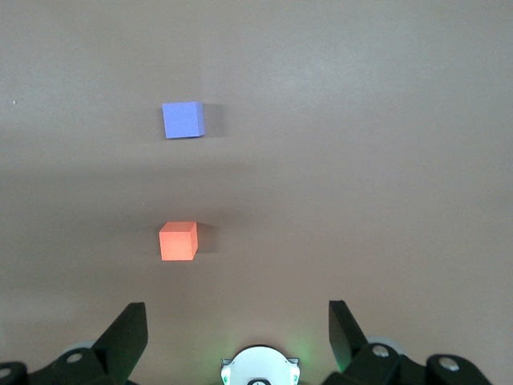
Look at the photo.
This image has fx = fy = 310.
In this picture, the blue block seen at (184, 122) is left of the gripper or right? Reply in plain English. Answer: The blue block seen at (184, 122)? left.
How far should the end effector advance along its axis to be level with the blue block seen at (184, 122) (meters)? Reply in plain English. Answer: 0.405 meters more.
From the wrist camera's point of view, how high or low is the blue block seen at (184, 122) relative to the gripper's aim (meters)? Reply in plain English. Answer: 0.140 meters up in the tool frame.
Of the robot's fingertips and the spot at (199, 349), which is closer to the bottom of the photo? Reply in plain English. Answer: The spot at (199, 349) is nearer the bottom of the photo than the robot's fingertips.
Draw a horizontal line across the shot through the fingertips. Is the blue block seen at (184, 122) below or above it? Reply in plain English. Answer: The blue block seen at (184, 122) appears above the fingertips in the shot.
